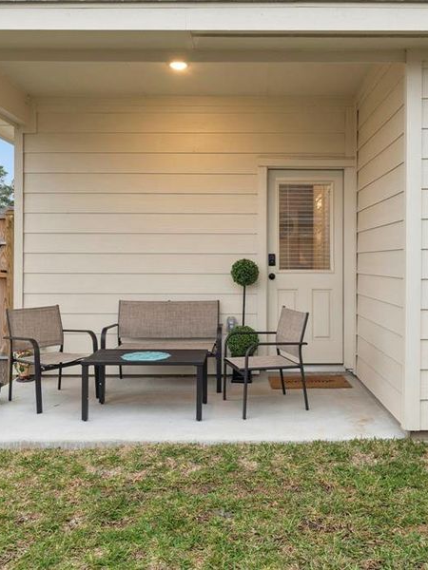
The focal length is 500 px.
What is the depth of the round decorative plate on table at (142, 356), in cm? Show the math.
Edge pixels: (120, 357), (170, 355)
Physical size ≈ 36.7 cm
Size in pixels = √((170 − 120)² + (357 − 355)²) = 50 px
Depth = focal length × physical size / size in pixels = 500 × 36.7 / 50 = 367.0 cm
